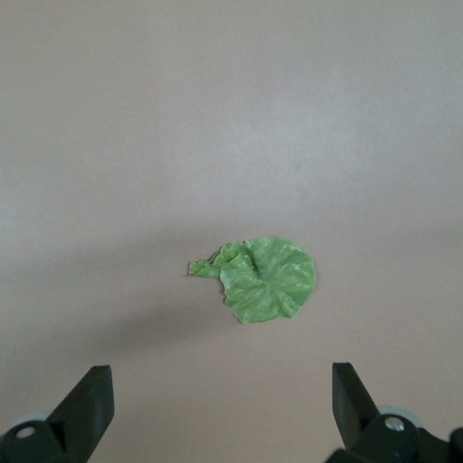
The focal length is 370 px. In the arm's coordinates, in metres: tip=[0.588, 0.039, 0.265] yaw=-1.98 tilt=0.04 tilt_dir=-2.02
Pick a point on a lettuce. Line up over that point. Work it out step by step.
Lettuce: at (262, 280)
Spot straight below the gripper: (227, 256)
Error right in the picture ~ 0.041 m
Error up in the picture ~ -0.030 m
Picture right, in the arm's axes = (cos(yaw), sin(yaw)) = (cos(-1.98), sin(-1.98)) = (-0.398, -0.917)
Picture up, in the arm's axes = (-sin(yaw), cos(yaw)) = (0.917, -0.398)
Move = error right * picture right + error up * picture up = 0.041 * (-0.398, -0.917) + (-0.030) * (0.917, -0.398) = (-0.044, -0.026) m
Target = tip + move = (0.588, 0.039) + (-0.044, -0.026) = (0.544, 0.013) m
Length of the move = sqrt((-0.044)**2 + (-0.026)**2) = 0.051 m
Lined up already (within 0.02 m)? 0.051 >= 0.02, so no
